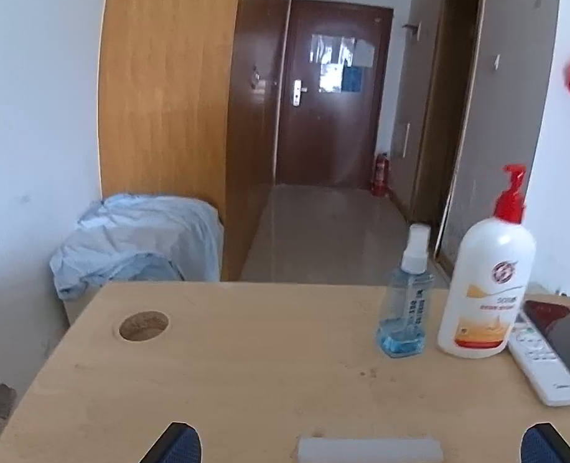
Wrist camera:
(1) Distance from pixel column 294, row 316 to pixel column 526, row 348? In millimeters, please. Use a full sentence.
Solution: Pixel column 526, row 348 and pixel column 294, row 316 are 255 millimeters apart.
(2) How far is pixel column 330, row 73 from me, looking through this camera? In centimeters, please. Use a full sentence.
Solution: Along the camera's viewing axis, pixel column 330, row 73 is 372.1 centimeters out.
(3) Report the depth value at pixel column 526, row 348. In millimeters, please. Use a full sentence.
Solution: Pixel column 526, row 348 is at a depth of 322 millimeters.
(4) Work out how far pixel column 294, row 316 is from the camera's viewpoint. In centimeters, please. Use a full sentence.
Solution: Relative to the camera, pixel column 294, row 316 sits at a depth of 41.6 centimeters.
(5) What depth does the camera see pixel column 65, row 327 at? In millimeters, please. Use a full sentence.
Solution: The range from the camera to pixel column 65, row 327 is 1293 millimeters.
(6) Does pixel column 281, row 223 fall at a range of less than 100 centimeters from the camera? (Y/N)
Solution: N
